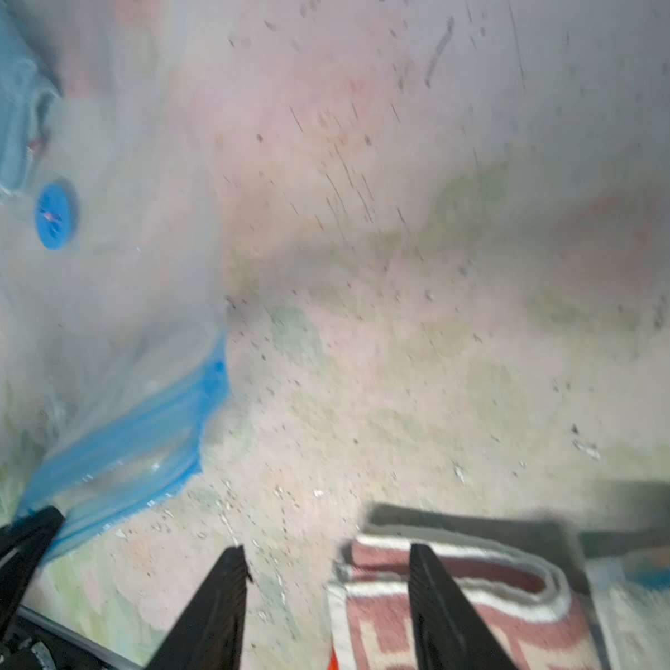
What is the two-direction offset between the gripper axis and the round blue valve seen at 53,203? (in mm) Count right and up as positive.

-255, 42

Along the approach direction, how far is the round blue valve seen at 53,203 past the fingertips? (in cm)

31.3

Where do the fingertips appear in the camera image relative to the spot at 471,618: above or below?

above

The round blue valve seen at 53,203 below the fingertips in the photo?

no

